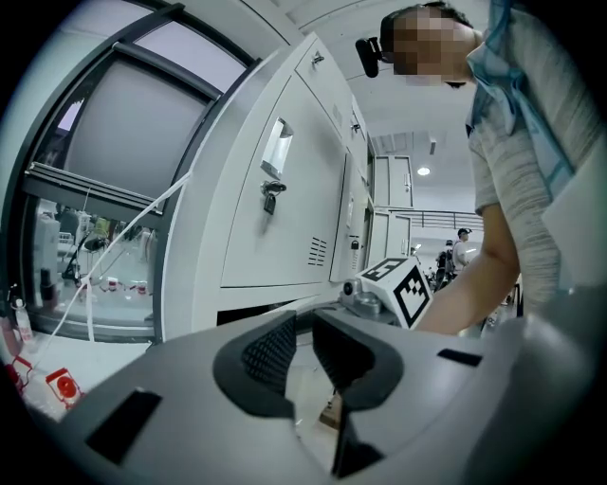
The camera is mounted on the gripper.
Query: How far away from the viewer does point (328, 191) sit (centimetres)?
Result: Depth: 32.9 centimetres.
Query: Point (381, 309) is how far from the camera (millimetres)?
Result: It's about 144 millimetres away.
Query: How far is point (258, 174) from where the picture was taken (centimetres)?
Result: Around 17.2 centimetres.
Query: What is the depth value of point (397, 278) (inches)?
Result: That's 5.4 inches.
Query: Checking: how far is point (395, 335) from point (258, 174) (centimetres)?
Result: ~21.0 centimetres
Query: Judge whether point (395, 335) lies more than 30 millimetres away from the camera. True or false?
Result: true
